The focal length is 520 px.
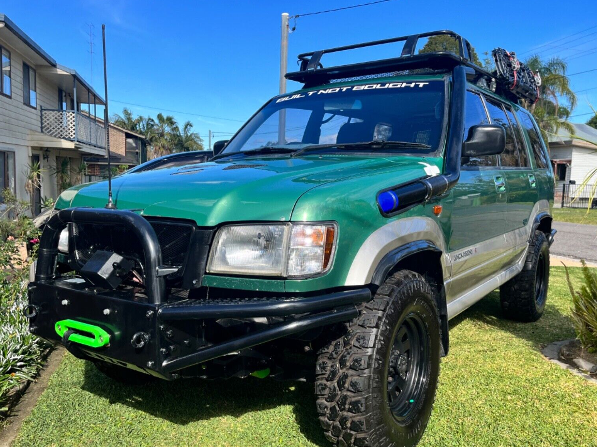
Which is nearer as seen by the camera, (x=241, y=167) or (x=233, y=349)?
(x=233, y=349)

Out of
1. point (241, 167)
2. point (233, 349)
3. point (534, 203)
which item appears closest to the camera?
point (233, 349)

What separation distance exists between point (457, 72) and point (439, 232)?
4.14 ft

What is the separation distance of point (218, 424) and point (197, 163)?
5.41 ft

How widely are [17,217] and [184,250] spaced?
10.6 m

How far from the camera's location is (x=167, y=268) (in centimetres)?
235

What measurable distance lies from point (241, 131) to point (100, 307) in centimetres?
222

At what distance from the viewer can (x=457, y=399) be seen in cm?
344

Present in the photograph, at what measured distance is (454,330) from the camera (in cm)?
509

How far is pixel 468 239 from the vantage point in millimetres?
3613

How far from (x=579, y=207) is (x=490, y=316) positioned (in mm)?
28160

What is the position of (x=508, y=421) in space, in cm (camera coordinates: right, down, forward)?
(127, 120, 313)

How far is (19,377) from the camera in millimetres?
3685

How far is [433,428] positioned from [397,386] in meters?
0.47

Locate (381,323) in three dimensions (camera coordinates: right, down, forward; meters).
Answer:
(0.39, 0.48, 2.48)

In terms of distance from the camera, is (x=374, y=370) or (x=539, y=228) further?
(x=539, y=228)

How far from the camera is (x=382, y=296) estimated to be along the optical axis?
8.36 feet

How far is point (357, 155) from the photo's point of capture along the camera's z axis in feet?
10.8

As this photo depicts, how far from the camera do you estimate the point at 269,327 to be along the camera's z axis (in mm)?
2279

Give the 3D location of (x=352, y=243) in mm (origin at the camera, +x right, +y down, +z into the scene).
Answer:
(246, 91, 2363)

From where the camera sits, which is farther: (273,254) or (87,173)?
(87,173)

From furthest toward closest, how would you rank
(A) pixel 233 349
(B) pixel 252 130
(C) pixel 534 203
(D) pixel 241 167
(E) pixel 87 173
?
(E) pixel 87 173
(C) pixel 534 203
(B) pixel 252 130
(D) pixel 241 167
(A) pixel 233 349

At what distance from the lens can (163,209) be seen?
8.10 feet
